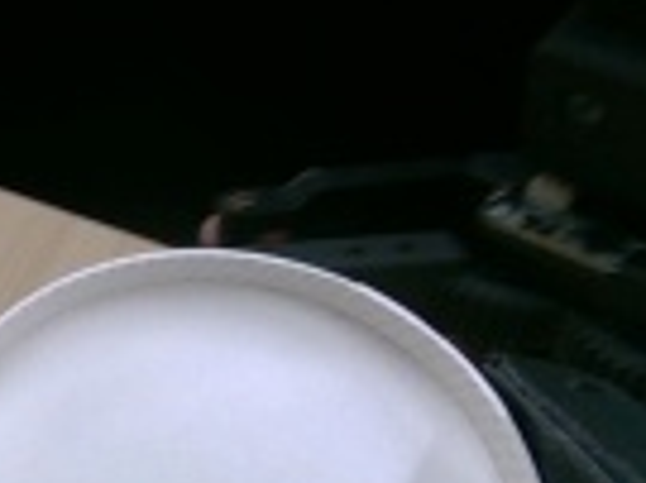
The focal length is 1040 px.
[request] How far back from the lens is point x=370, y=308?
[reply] 0.091 meters
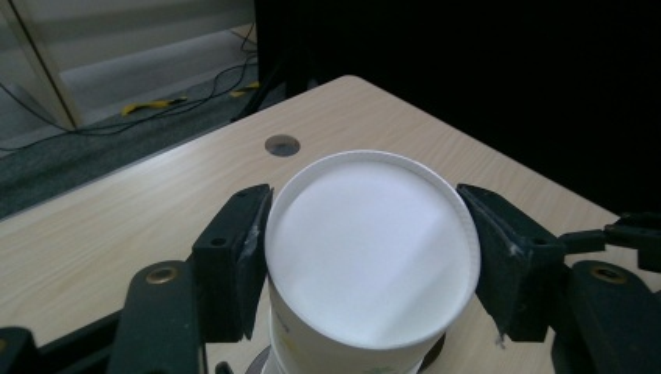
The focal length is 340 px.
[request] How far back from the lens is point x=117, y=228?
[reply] 0.351 meters
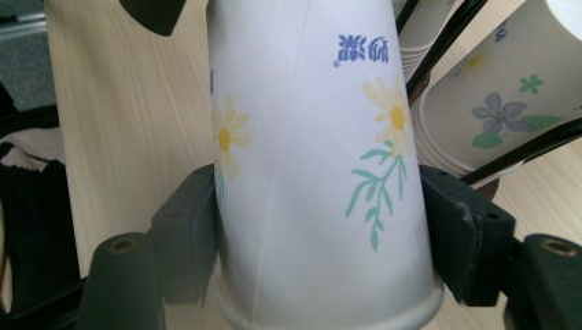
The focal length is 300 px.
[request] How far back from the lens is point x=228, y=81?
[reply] 0.065 meters
